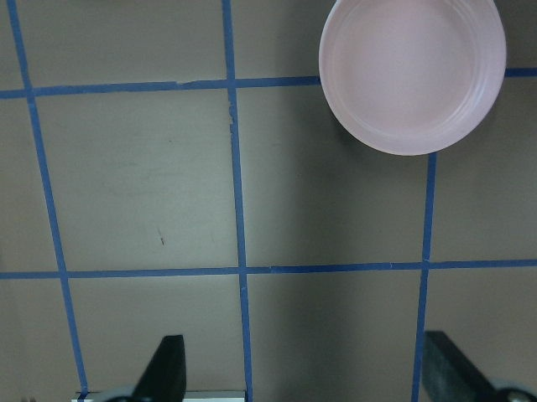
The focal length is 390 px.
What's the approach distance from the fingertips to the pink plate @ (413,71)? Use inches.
Approximately 11.9 in.
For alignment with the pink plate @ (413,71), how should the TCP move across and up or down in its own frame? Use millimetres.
151 mm to the right, 177 mm up.
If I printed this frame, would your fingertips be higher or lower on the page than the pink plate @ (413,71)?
Lower.
